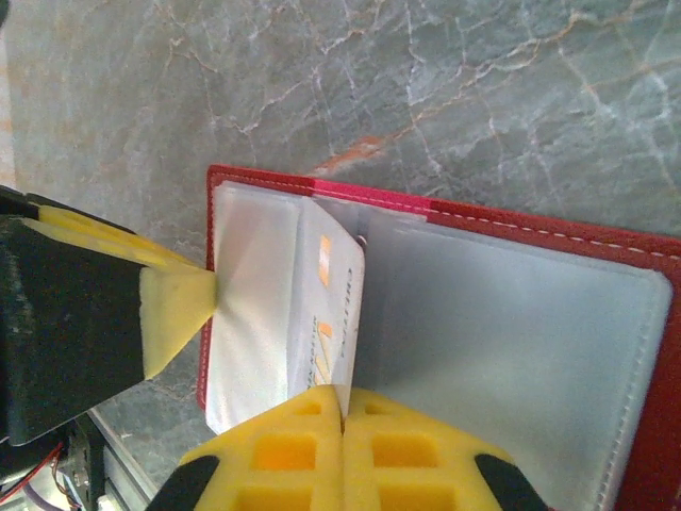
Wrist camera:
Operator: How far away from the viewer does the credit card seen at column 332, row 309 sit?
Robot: 0.097 metres or so.
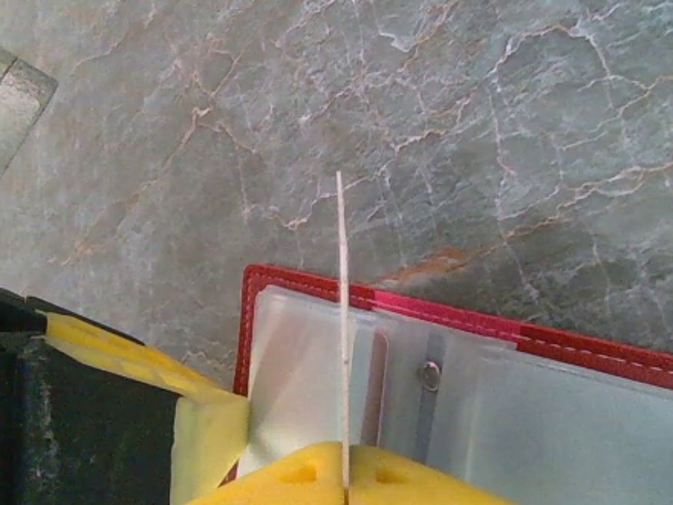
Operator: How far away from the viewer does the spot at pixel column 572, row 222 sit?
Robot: 0.118 metres or so.
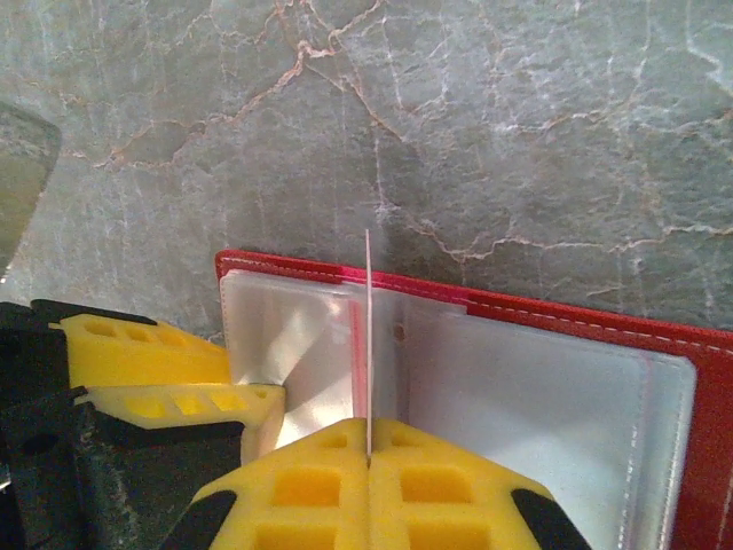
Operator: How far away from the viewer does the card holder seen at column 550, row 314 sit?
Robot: 0.101 metres or so.
